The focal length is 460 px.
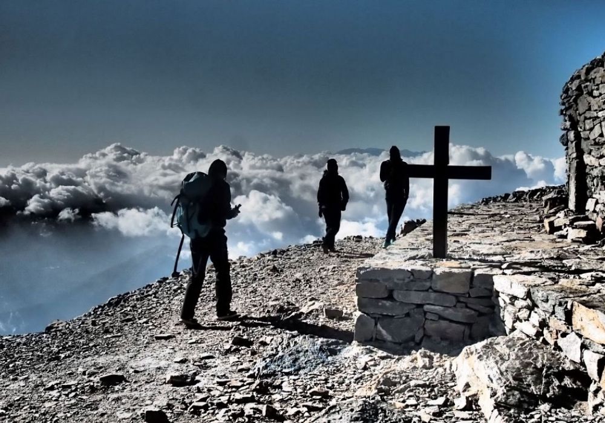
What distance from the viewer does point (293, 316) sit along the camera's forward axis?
6.52m

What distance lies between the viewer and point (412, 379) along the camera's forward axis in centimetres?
403

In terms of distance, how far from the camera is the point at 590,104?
8602 millimetres

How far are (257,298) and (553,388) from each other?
5577 mm

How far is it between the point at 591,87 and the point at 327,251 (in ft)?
21.4

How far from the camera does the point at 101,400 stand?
14.8 feet

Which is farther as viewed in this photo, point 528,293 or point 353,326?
point 353,326

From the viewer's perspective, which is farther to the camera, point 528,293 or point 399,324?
point 399,324

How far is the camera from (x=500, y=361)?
3646 millimetres

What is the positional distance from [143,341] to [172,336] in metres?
0.42

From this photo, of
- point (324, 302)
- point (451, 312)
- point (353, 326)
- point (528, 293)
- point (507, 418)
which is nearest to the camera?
point (507, 418)

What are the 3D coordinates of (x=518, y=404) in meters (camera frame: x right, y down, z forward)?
(1.55, 1.39, 3.28)

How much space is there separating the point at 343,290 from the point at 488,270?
126 inches

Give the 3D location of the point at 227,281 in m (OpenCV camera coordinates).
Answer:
(-1.17, 1.10, 7.10)

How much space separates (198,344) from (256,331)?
30.8 inches

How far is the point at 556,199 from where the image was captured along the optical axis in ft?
34.4

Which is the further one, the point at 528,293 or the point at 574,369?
the point at 528,293

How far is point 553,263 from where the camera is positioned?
5164 mm

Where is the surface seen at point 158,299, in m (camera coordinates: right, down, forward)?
(-2.90, 1.77, 9.16)

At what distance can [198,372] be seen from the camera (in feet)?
16.2

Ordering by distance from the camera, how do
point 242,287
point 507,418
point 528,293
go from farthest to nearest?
point 242,287
point 528,293
point 507,418

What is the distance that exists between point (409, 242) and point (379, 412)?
425 centimetres

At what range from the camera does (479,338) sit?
16.0 ft
